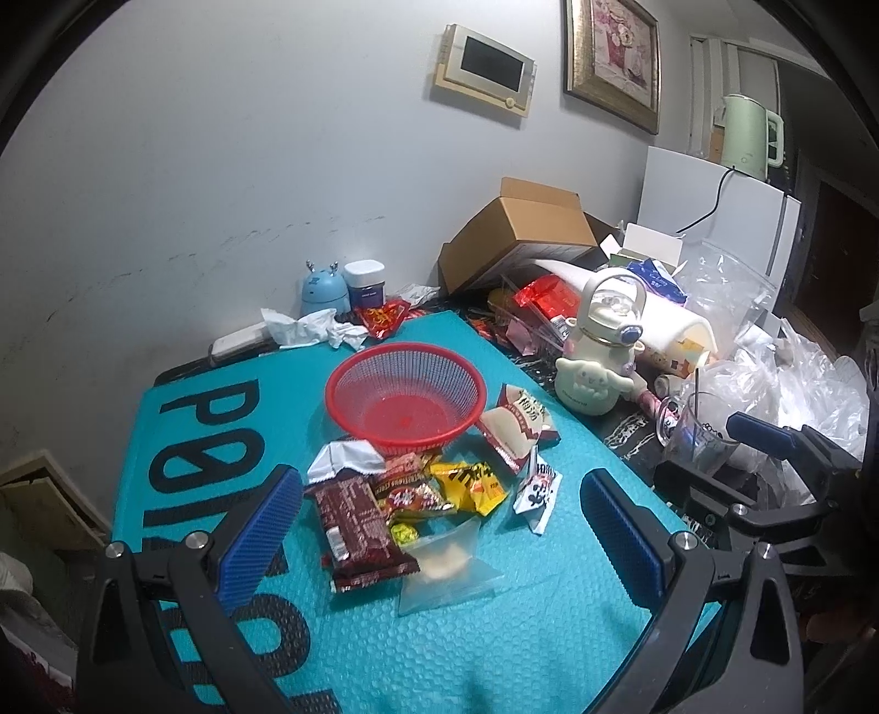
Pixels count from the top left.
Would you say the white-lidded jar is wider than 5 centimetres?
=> yes
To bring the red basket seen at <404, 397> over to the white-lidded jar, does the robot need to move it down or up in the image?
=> up
